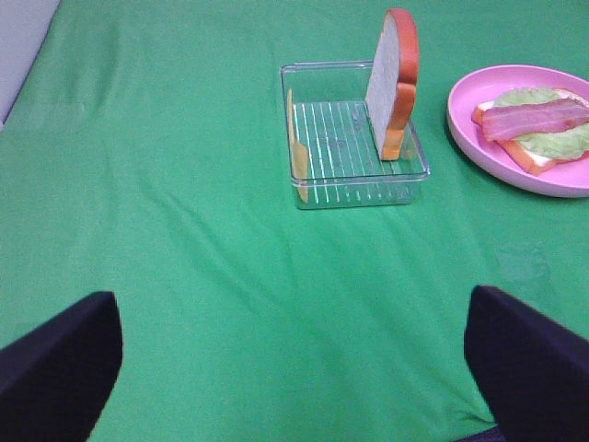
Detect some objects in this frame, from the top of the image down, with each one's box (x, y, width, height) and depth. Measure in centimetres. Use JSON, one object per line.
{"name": "bread slice", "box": [365, 8, 55, 152], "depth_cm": 45.5}
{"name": "pink plate", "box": [447, 64, 142, 133], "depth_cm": 48.0}
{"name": "lettuce leaf", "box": [493, 87, 96, 72], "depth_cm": 48.5}
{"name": "bread slice", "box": [472, 88, 117, 88], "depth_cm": 47.7}
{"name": "bacon slice", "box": [482, 99, 107, 42], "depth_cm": 49.4}

